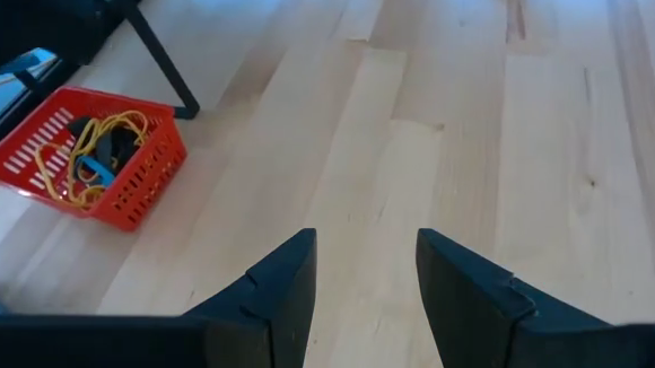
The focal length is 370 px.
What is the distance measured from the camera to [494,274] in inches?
2.95

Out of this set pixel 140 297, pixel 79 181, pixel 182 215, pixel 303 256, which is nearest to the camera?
pixel 303 256

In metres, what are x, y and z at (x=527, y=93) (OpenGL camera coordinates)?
(0.180, 0.081, -0.323)

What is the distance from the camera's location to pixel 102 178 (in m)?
0.316

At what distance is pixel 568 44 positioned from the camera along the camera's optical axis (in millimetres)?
346

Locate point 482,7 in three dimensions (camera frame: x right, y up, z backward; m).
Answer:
(0.173, 0.197, -0.402)

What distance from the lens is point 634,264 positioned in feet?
0.753

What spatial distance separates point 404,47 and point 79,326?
401mm

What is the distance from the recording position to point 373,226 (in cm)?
27.9

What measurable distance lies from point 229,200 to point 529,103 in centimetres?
27.5

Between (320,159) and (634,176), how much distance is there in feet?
0.786

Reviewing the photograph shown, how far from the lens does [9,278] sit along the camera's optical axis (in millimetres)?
317

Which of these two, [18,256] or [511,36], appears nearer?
[18,256]

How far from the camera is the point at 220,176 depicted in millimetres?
336

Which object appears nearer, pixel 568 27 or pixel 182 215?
pixel 182 215

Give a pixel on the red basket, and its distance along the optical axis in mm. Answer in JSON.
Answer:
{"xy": [86, 172], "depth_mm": 337}

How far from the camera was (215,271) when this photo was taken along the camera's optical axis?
0.929ft

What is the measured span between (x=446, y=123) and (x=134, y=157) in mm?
261
